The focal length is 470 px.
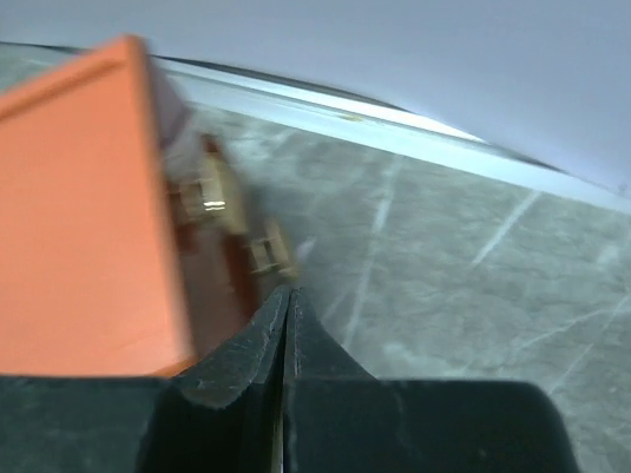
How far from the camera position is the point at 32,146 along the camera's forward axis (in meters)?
0.208

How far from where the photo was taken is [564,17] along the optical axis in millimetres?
216

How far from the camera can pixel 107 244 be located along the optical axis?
0.180m

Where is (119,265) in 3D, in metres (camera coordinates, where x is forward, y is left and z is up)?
(0.176, 0.075, -0.011)

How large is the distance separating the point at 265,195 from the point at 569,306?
0.207 meters

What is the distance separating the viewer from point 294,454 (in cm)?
3.0

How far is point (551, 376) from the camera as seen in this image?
0.249m

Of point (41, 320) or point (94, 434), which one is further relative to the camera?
point (41, 320)

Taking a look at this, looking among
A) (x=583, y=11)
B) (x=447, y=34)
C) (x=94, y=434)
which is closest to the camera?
(x=94, y=434)

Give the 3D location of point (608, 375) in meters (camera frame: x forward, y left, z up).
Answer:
(0.243, -0.153, -0.073)

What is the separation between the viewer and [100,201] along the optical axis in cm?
18.8

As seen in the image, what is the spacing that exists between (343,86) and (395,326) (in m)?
0.192

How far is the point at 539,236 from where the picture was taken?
0.280 metres

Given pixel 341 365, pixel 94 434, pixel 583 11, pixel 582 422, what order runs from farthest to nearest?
pixel 582 422
pixel 583 11
pixel 341 365
pixel 94 434

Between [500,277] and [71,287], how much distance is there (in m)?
0.227

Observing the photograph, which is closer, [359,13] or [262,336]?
[262,336]

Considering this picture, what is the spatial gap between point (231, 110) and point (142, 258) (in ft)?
0.775

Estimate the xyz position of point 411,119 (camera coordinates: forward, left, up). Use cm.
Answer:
(34.8, -7.1, 8.7)

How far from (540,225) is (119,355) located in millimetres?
244

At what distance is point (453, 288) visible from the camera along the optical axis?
0.280 metres

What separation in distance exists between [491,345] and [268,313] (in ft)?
0.611

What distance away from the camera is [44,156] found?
0.671ft

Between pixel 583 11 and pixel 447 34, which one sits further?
pixel 447 34
